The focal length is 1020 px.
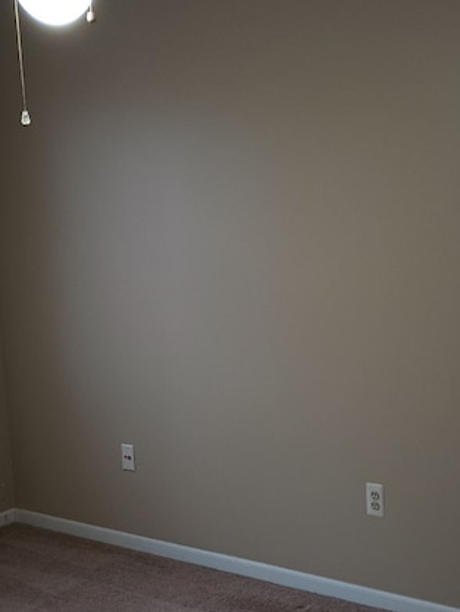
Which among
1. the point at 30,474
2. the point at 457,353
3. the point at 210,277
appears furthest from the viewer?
the point at 30,474

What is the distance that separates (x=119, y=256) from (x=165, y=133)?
0.58 meters

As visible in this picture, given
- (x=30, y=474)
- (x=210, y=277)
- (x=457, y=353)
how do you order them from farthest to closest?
1. (x=30, y=474)
2. (x=210, y=277)
3. (x=457, y=353)

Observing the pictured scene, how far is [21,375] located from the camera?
16.1 ft

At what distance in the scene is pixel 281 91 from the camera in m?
3.83

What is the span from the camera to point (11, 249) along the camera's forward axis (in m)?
4.83

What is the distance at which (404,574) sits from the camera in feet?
12.3

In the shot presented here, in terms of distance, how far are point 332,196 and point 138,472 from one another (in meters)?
1.59

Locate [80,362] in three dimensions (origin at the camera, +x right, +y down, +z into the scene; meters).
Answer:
(-0.68, 0.26, 4.64)

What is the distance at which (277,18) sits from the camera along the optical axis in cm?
380

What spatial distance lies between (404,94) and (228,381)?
135cm

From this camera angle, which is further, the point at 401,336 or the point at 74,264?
the point at 74,264

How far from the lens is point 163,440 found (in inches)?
173

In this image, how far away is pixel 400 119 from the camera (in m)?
3.55

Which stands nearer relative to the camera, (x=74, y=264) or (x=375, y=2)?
(x=375, y=2)

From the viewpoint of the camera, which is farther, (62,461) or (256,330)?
(62,461)

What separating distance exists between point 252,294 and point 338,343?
16.8 inches

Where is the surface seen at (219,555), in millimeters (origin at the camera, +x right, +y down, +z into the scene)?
(-44, 1059, 4281)

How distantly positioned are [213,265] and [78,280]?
77 centimetres

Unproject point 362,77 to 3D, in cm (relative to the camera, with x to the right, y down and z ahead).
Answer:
(47, -81, 362)

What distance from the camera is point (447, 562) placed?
3634 mm

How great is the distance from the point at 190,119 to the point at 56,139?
0.76 metres

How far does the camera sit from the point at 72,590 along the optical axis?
13.6 ft
